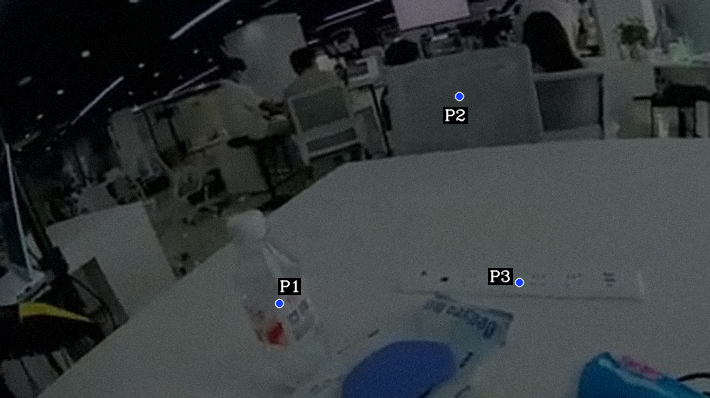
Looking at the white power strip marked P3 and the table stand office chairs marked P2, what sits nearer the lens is the white power strip.
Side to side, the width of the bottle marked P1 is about 6.1 cm.
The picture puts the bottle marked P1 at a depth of 32.7 cm.
